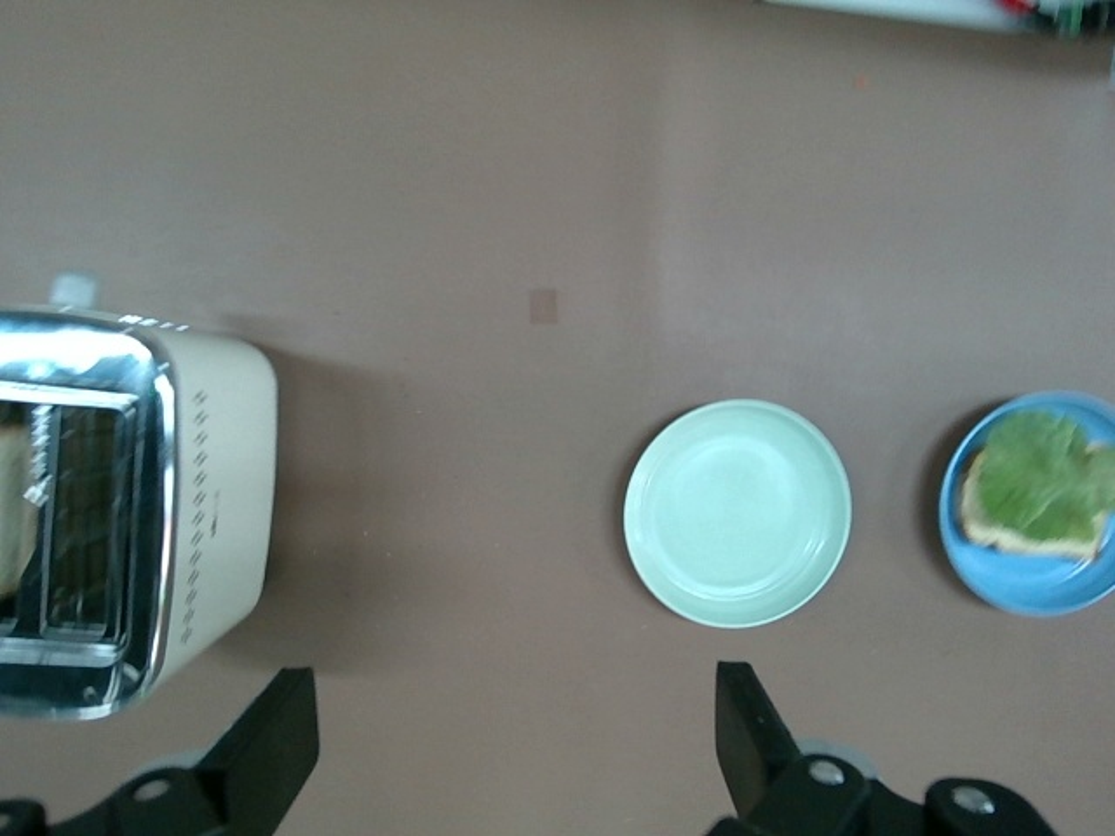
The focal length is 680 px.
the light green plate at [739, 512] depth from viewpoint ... 59.7cm.
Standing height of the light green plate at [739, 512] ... 1.7cm.
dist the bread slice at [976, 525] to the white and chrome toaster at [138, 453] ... 65.1cm.
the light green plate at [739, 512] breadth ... 20.0cm.
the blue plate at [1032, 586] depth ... 60.8cm.
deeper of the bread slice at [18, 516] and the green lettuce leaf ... The green lettuce leaf.
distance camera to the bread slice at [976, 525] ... 59.2cm.
